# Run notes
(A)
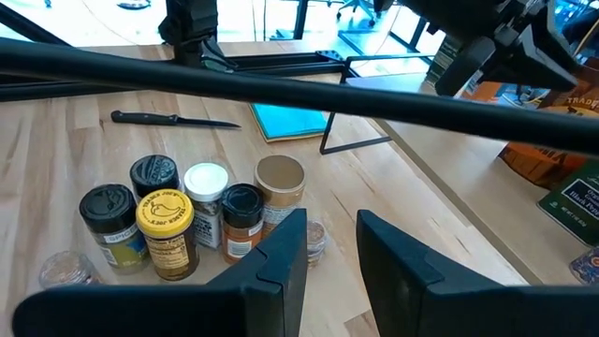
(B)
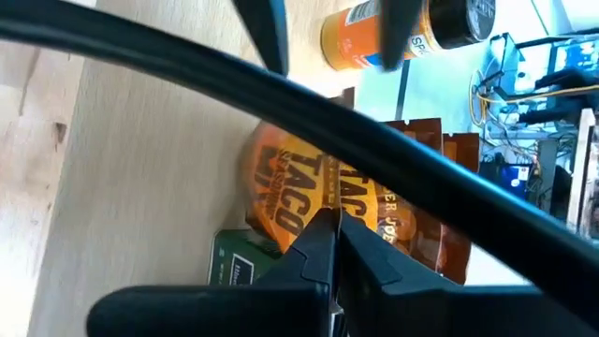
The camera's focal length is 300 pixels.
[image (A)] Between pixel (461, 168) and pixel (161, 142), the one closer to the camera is pixel (461, 168).
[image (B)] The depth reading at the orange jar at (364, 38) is 21.3 centimetres.
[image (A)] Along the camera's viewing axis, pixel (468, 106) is 6.3 centimetres out.
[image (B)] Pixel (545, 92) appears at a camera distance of 269.9 centimetres.
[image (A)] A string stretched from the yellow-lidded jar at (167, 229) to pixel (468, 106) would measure 26.7 centimetres.
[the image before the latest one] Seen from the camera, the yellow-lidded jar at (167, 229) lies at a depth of 26.9 centimetres.
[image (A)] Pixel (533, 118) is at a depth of 6.0 centimetres.
